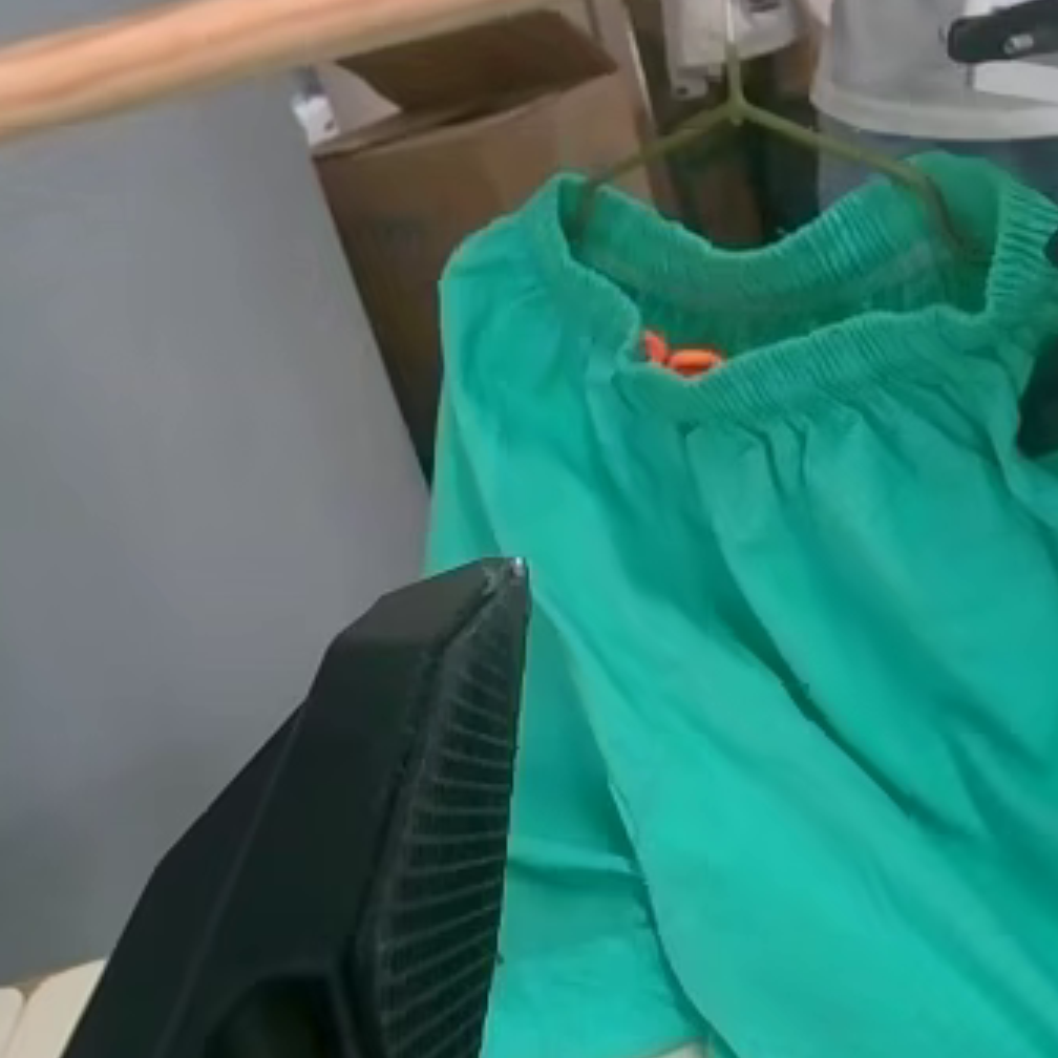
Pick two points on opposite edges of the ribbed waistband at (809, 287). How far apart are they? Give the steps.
Physical span ≈ 15.0 cm
Edges: (560, 303), (1057, 273)
Span in the image = √((1057 − 560)² + (303 − 273)²) = 498 px
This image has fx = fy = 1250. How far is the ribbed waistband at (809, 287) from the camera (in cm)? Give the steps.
Depth = focal length × physical span / span in the image = 1250 × 15.0 / 498 = 37.7 cm
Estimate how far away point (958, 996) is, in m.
0.328
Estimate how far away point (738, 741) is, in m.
0.373
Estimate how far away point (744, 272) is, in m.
0.401
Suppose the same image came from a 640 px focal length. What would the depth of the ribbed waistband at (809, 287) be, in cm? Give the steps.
Depth = focal length × physical span / span in the image = 640 × 15.0 / 498 = 19.3 cm
